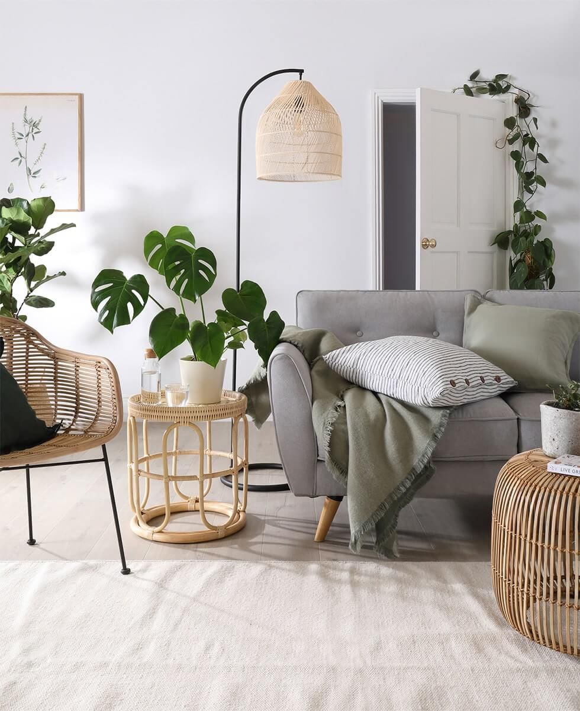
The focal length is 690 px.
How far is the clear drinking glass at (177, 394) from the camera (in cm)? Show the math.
Opposite edges: (164, 395), (188, 395)
True span ≈ 7.8 cm
Apparent span = 188 - 164 = 24 px
Depth = focal length × true span / apparent span = 690 × 7.8 / 24 = 224.2 cm
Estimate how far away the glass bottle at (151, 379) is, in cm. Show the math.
Opposite edges: (151, 348), (150, 403)
True span ≈ 19.4 cm
Apparent span = √((151 - 150)² + (403 - 348)²) = 55 px
Depth = focal length × true span / apparent span = 690 × 19.4 / 55 = 243.4 cm
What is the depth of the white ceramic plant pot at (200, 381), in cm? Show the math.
Opposite edges: (191, 358), (191, 405)
True span ≈ 15.8 cm
Apparent span = 405 - 358 = 47 px
Depth = focal length × true span / apparent span = 690 × 15.8 / 47 = 232.0 cm
